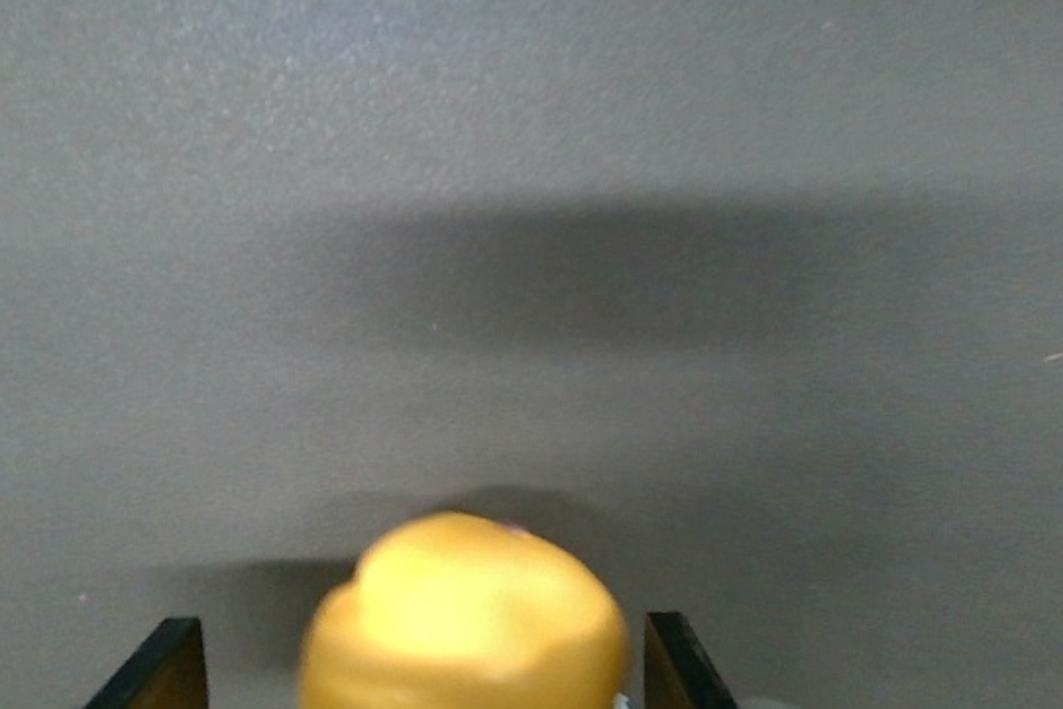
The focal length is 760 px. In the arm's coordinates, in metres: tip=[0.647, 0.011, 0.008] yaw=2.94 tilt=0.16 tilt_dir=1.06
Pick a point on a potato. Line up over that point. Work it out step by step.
Potato: pixel (460, 686)
Spot straight below the gripper: (427, 665)
Error right in the image ~ 0.009 m
Error up in the image ~ 0.015 m, after correcting for the viewing angle (in raw pixels, the point is below the landing spot)
Image right, in the arm's axes = (cos(yaw), sin(yaw)) = (cos(2.94), sin(2.94)) = (-0.980, 0.200)
Image up, in the arm's axes = (-sin(yaw), cos(yaw)) = (-0.200, -0.980)
Move = error right * image right + error up * image up = 0.009 * (-0.980, 0.200) + 0.015 * (-0.200, -0.980) = (-0.012, -0.013) m
New position = tip + move = (0.647, 0.011) + (-0.012, -0.013) = (0.635, -0.002) m
Distance to move = sqrt((-0.012)**2 + (-0.013)**2) = 0.018 m
Lined up before the move (within 0.02 m)? 0.018 < 0.02, so yes
